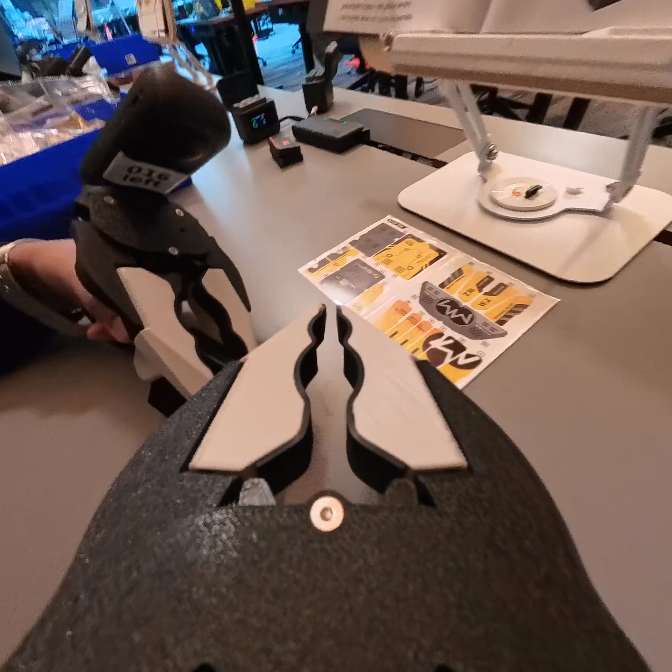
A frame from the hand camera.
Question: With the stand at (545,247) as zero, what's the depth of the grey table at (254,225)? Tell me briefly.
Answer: Looks like 10.4 cm.

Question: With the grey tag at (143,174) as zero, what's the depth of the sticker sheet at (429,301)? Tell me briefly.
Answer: Looks like 6.6 cm.

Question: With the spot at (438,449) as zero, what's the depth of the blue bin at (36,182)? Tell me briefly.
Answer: Looks like 27.4 cm.

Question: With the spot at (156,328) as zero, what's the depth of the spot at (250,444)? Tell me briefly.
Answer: Looks like -8.8 cm.

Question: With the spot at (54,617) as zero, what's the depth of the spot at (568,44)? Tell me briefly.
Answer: Looks like 10.1 cm.

